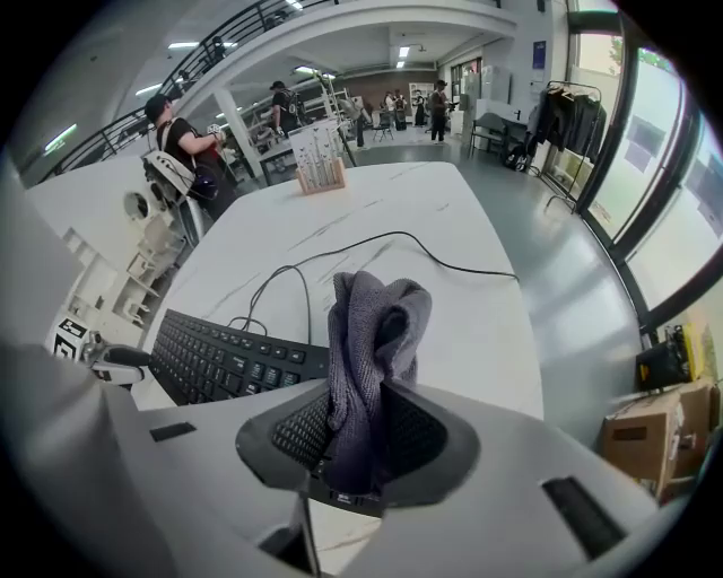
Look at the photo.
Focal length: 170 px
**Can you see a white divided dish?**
No.

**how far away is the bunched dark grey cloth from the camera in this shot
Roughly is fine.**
9 cm.

